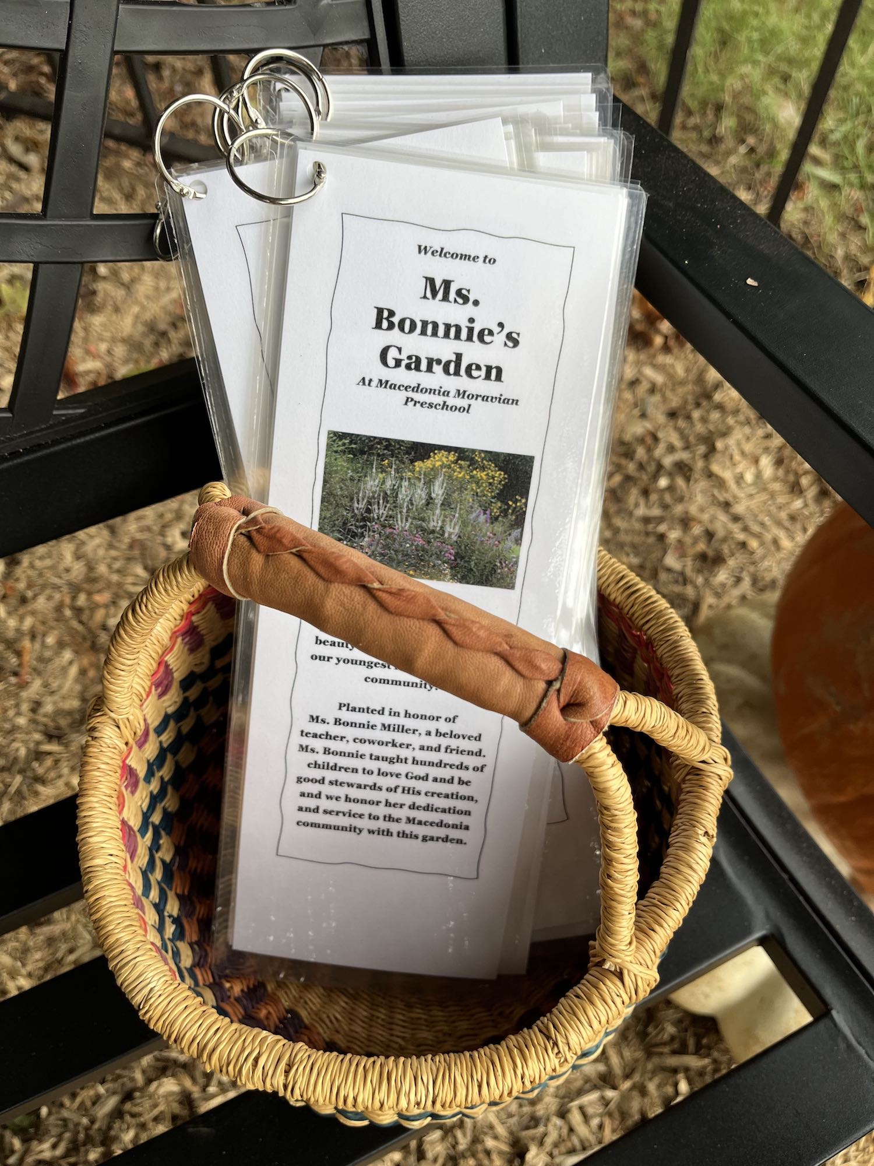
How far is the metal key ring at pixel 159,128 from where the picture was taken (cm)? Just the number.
43.6
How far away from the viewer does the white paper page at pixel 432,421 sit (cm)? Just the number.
47.6
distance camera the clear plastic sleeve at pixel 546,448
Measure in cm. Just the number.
47.9
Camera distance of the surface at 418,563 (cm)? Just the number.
49.4
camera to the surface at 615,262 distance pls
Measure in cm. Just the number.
46.3
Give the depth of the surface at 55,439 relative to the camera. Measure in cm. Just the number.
49.2
